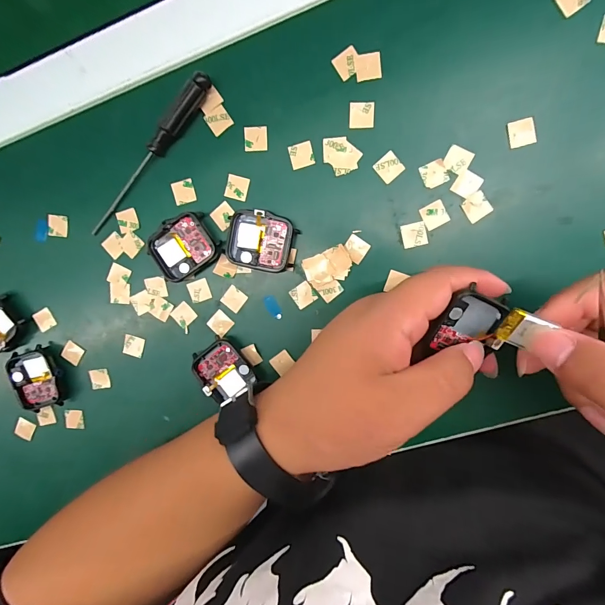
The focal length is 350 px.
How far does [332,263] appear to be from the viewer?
0.23 meters

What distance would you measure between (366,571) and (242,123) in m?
0.27

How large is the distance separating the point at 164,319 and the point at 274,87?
0.581 ft

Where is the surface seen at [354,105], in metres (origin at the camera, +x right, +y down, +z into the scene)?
(0.033, -0.126, 0.223)

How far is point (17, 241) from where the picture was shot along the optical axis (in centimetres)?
26.8

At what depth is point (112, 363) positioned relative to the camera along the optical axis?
0.27 m

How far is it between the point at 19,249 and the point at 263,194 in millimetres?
196

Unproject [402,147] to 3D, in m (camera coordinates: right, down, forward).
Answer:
(0.065, -0.100, 0.224)

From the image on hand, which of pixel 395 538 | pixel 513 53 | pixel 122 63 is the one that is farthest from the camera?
pixel 122 63

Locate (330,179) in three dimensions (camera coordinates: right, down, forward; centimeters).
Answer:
(1.9, -8.2, 23.2)

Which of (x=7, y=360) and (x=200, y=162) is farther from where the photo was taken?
(x=7, y=360)

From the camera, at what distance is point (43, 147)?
258mm

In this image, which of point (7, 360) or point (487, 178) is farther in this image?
point (7, 360)

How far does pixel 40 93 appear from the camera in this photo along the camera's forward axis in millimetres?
248

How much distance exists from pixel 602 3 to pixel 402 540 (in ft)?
1.06

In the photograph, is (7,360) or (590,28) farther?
(7,360)

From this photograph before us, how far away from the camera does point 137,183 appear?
24.4 cm

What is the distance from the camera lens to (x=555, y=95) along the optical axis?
211mm

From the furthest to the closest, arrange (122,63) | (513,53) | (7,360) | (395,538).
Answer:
(7,360)
(122,63)
(513,53)
(395,538)

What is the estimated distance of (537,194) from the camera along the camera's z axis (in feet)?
0.72

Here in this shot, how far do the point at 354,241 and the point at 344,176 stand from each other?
0.140 feet

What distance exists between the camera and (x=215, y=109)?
0.23 meters

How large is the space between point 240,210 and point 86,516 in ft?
0.74
